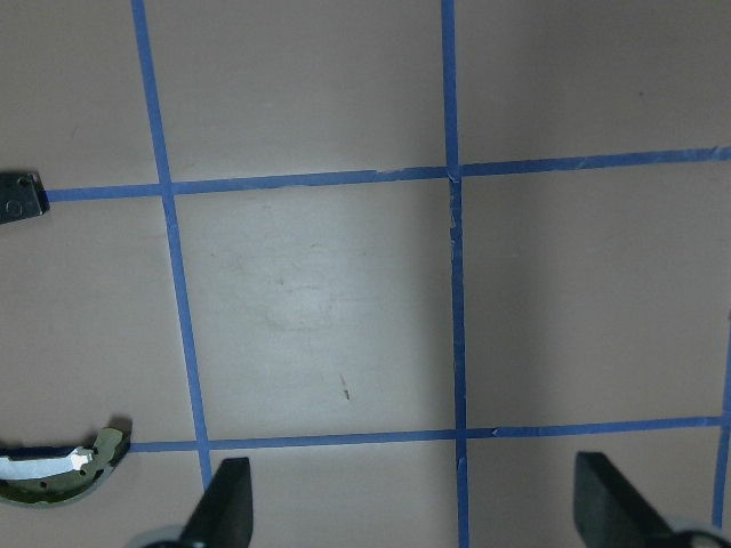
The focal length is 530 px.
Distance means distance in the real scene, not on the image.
Let me check the distance from the point at [125, 387] to the point at [159, 111].
Answer: ~249 mm
In this picture, how far from the camera is the point at [192, 298]?
Answer: I'd say 465 mm.
Between the point at [307, 383] and the point at [192, 298], how far is it?
Answer: I get 127 mm.
From the camera, how far is the point at [159, 111]?
Answer: The point at [159, 111] sits about 429 mm away.
Can you tell if the point at [46, 16] is more than 1000 mm away from the camera?
Answer: No.
Next, the distance between the point at [656, 233] and the point at [279, 133].
Answer: I get 324 mm.
Estimate how far from the lens the point at [279, 133] is.
Answer: 431 mm, roughly.
What's the distance from my viewpoint to the point at [307, 383]?
Answer: It's 481 mm away.
